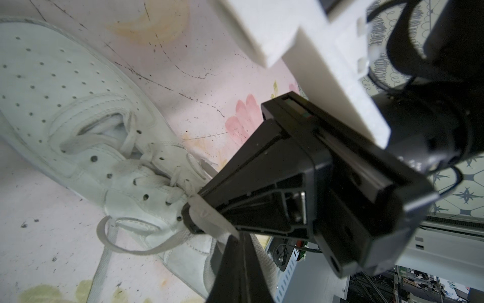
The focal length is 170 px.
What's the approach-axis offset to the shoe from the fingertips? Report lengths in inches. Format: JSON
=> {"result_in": 1.5}
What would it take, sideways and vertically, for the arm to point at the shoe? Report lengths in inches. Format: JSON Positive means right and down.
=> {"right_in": -3.9, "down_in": -2.1}
